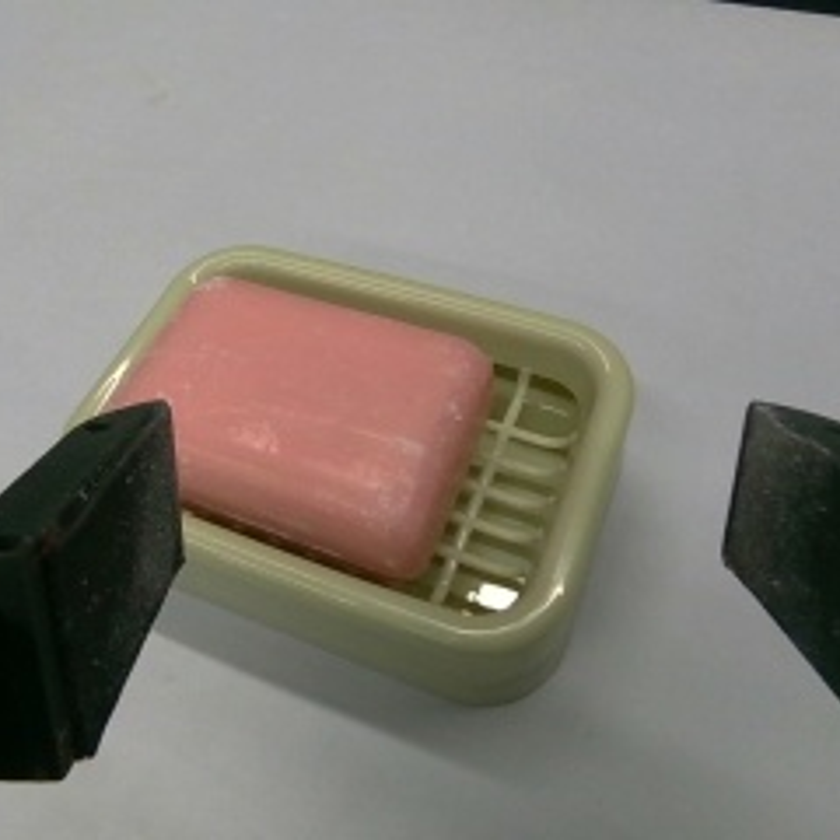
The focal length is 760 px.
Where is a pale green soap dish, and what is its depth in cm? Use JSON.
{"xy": [460, 631], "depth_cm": 14.4}
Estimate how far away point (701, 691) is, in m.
0.164
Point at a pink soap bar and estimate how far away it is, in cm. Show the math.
Position in the image: (327, 397)
Endpoints: (141, 360), (464, 474)
Size in pixels = sqrt((464 - 141)**2 + (474 - 360)**2) = 343 px
True size ~ 7.6 cm
Depth = focal length * true size / size in pixels = 760 * 7.6 / 343 = 16.8 cm
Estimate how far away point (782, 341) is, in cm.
21.2
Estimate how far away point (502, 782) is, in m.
0.158
